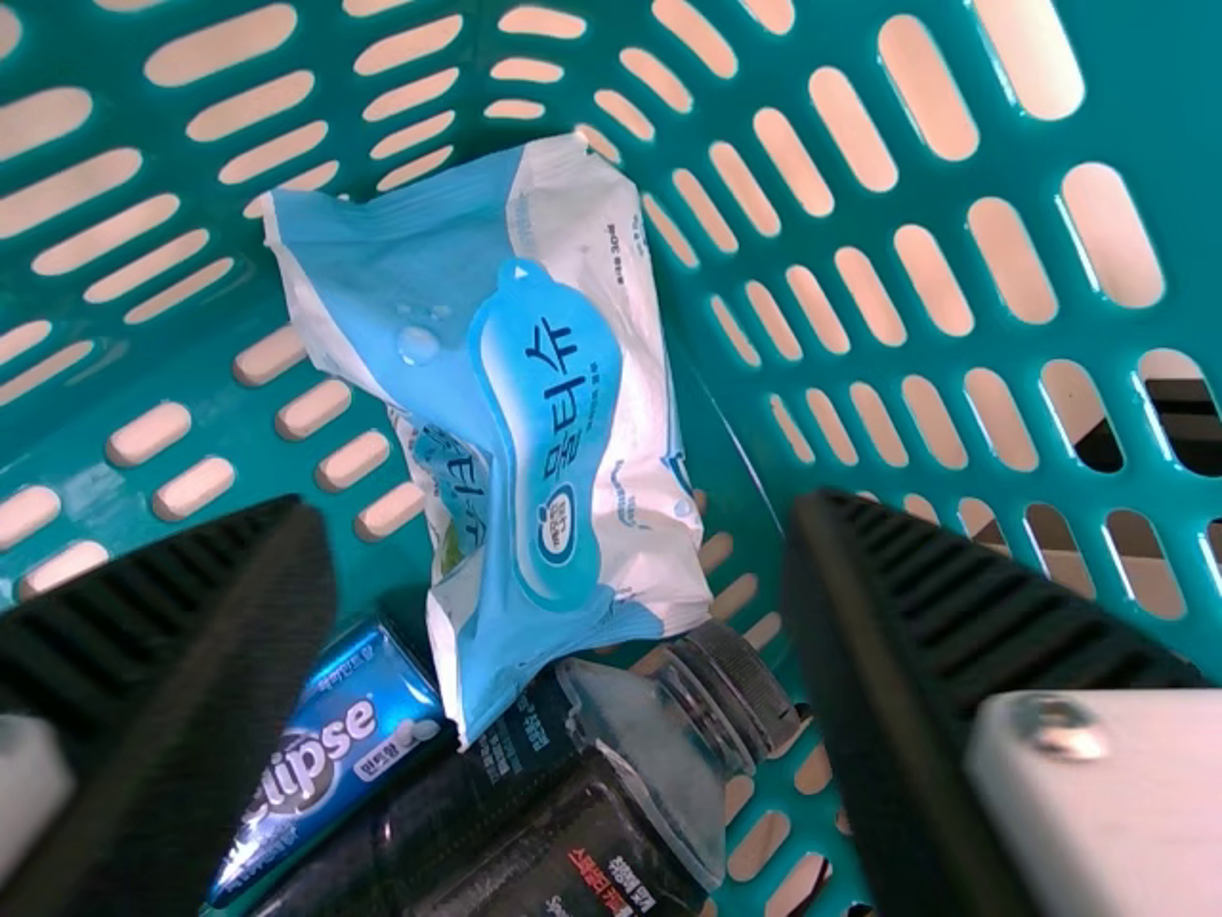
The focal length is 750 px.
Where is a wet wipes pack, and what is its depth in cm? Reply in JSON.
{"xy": [526, 411], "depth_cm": 17.2}
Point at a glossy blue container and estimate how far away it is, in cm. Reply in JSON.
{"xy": [333, 755], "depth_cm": 18.9}
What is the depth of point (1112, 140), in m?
0.11
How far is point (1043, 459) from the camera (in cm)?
15.6
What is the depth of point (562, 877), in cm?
16.9
